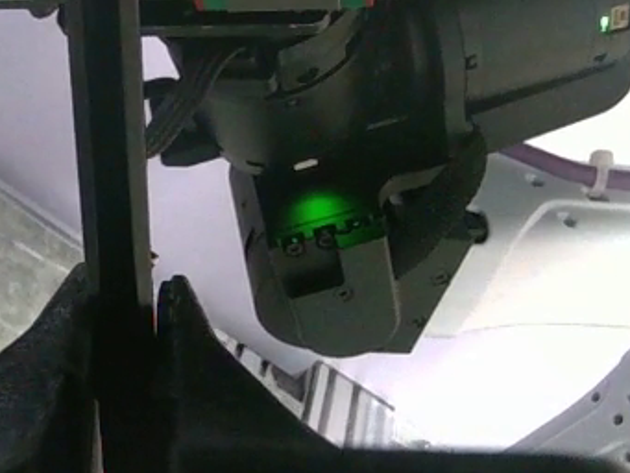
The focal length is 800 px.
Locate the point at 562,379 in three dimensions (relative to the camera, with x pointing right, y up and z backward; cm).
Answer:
(22.4, -13.2, -80.1)

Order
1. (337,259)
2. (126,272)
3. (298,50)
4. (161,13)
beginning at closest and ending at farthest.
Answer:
(126,272) < (161,13) < (298,50) < (337,259)

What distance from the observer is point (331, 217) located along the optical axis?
0.24 metres

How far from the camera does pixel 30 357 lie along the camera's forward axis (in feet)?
0.31

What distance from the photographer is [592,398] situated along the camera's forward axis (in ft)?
1.49

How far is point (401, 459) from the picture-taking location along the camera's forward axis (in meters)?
0.04

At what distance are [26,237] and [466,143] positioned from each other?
1.787ft

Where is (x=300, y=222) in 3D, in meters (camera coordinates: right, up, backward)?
(-0.005, 0.004, -0.241)

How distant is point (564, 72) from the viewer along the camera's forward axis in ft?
0.78

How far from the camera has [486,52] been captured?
8.83 inches

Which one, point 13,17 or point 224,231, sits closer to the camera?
point 13,17

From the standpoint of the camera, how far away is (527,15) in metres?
0.22

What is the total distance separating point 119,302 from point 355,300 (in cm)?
14.7

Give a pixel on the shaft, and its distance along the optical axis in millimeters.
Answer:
(108, 23), 97 millimeters

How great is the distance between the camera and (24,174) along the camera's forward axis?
75.7cm

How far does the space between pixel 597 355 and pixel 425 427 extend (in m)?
0.18

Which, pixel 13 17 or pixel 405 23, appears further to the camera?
pixel 13 17

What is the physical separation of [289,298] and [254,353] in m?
0.57
